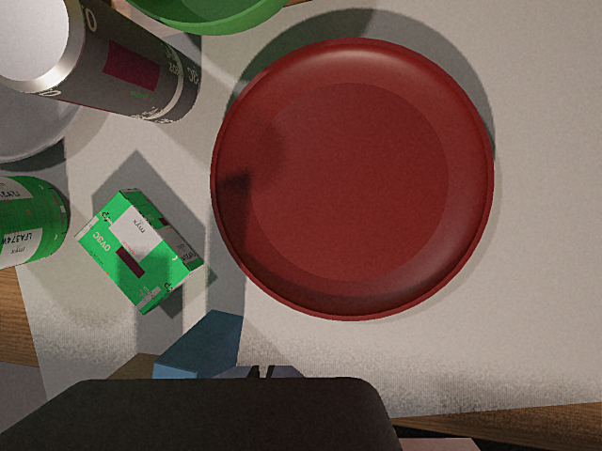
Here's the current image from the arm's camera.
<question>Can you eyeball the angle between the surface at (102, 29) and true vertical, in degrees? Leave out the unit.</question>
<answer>0</answer>
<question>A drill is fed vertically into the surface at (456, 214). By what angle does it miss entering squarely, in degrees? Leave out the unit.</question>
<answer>20</answer>
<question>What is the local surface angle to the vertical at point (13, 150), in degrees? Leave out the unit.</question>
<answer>61</answer>
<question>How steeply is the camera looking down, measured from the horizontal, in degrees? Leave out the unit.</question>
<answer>79</answer>
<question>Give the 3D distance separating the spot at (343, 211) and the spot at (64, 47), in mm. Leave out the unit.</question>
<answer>187</answer>
